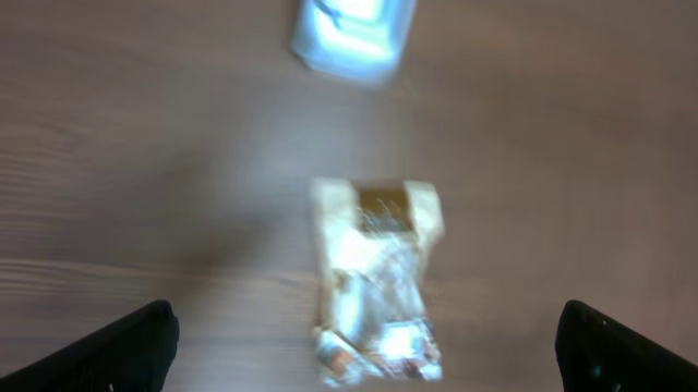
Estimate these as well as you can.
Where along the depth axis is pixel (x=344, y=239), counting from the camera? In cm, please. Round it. 39 cm
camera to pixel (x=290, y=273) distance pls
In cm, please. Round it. 39 cm
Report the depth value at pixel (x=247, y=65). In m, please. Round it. 0.37 m
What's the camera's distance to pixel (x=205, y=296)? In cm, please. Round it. 37 cm
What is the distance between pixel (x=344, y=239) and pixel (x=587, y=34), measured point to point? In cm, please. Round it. 47 cm
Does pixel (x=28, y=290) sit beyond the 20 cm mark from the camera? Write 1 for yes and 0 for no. 1
